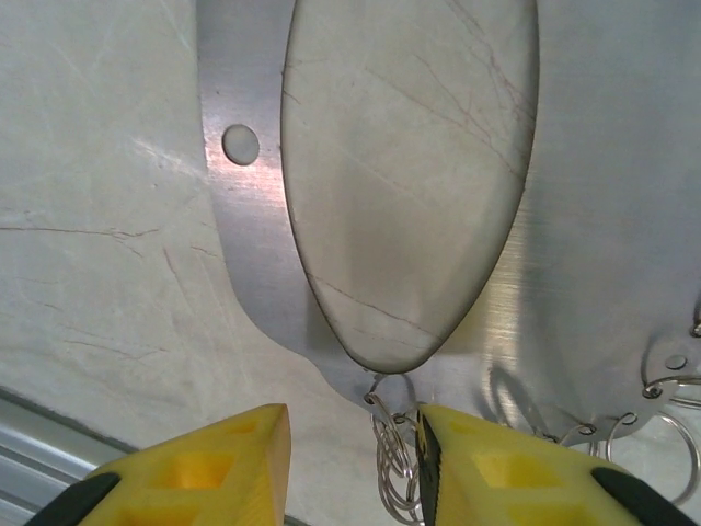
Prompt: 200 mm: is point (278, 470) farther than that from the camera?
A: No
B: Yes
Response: A: No

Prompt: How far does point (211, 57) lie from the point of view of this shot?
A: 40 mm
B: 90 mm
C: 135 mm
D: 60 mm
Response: B: 90 mm

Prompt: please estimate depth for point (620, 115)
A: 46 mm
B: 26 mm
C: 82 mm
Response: C: 82 mm

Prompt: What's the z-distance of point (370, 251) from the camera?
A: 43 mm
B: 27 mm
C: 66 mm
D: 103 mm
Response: D: 103 mm

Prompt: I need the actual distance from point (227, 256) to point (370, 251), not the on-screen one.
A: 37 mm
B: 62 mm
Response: A: 37 mm

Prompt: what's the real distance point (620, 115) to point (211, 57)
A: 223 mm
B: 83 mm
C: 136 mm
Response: B: 83 mm

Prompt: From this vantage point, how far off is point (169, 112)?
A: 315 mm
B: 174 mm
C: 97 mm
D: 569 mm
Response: C: 97 mm

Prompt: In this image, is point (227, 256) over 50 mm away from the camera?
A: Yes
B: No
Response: A: Yes

